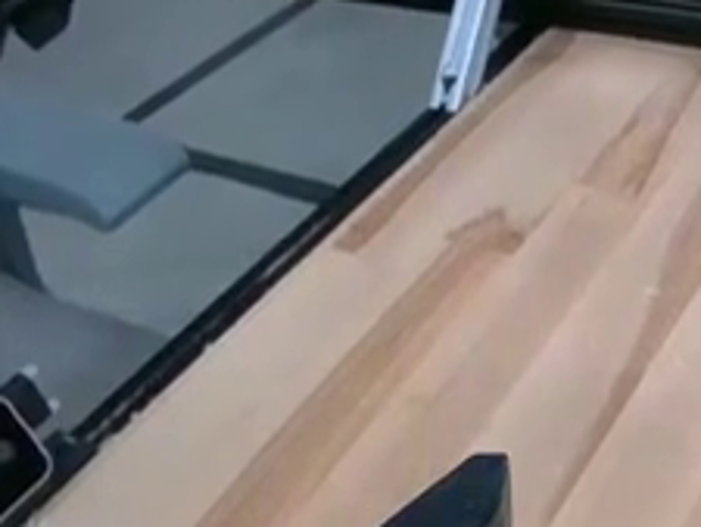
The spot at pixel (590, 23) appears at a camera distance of 64.4 centimetres.
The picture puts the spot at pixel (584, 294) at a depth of 44.3 centimetres.
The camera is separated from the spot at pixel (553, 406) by 39.3 centimetres.
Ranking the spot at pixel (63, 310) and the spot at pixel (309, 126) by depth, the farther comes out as the spot at pixel (309, 126).
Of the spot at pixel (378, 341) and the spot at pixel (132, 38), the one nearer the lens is the spot at pixel (378, 341).
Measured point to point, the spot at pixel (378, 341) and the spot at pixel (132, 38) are 288.8 centimetres apart.
